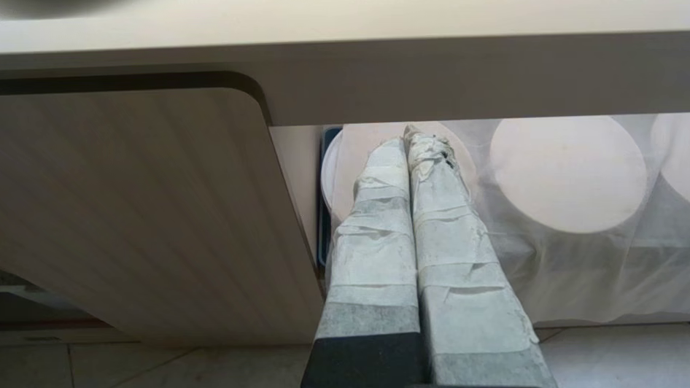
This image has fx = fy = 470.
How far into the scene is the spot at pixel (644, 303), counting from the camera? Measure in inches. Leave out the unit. 32.5
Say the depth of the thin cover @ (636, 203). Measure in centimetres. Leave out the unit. 67.9
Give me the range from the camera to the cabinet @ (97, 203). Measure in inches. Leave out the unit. 19.2
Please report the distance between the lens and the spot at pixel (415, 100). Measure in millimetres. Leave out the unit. 364
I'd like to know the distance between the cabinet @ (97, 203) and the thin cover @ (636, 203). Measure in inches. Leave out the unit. 28.3
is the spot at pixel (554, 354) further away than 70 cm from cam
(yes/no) Yes
